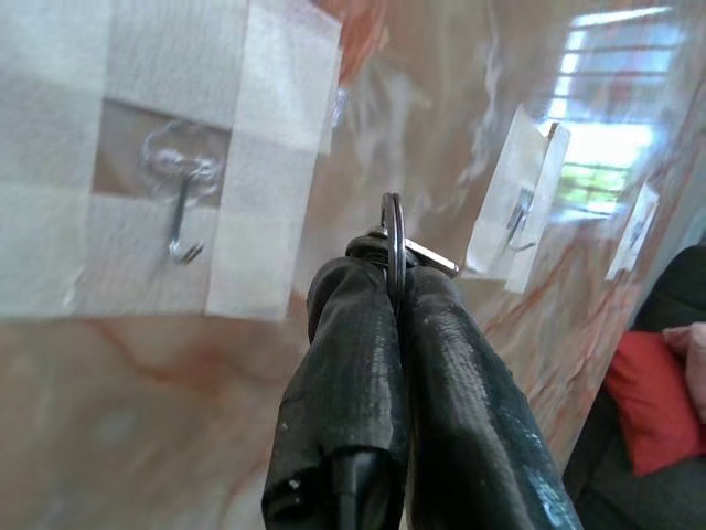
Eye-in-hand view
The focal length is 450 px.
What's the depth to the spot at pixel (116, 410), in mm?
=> 130
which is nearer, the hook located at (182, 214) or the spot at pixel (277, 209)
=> hook located at (182, 214)
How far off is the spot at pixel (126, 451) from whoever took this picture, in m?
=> 0.14
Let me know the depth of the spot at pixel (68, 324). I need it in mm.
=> 114
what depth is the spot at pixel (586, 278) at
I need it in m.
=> 0.38
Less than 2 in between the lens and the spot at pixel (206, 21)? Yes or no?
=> no
